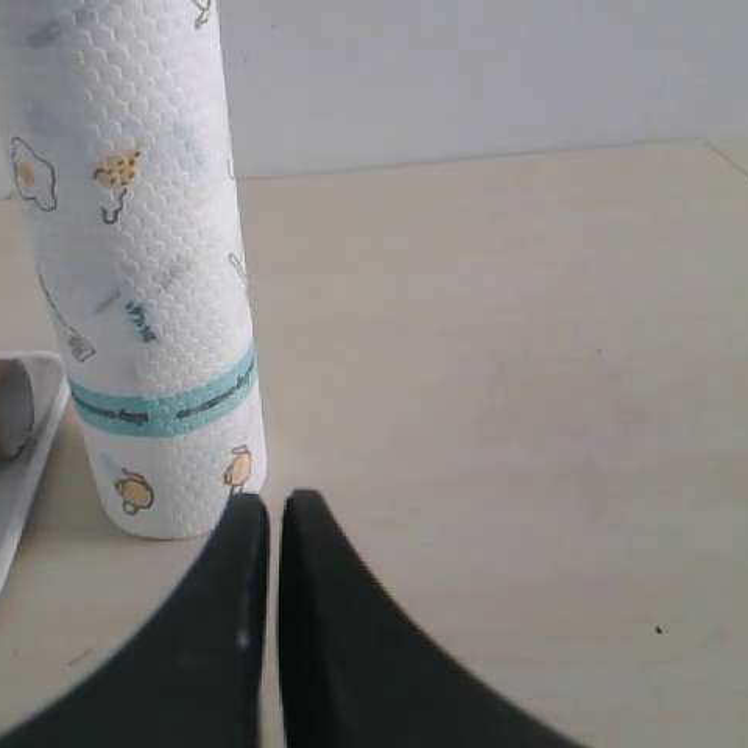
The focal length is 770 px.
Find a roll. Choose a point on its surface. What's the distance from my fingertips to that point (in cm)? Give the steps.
Where the fingertips would meet: pixel (277, 545), depth ≈ 12.0 cm
Roll: pixel (105, 86), depth ≈ 23.6 cm
Forward = object depth − fingertip depth = 23.6 − 12.0 = 11.6 cm
Right of the fingertips ≈ -5.3 cm
Down from the fingertips ≈ -11.0 cm
Straight-line distance = √(forward² + right² + down²) = √(11.6² + (-5.3)² + (-11.0)²) = 16.8 cm
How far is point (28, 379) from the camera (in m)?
0.410
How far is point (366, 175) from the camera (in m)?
0.669
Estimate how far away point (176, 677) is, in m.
0.069
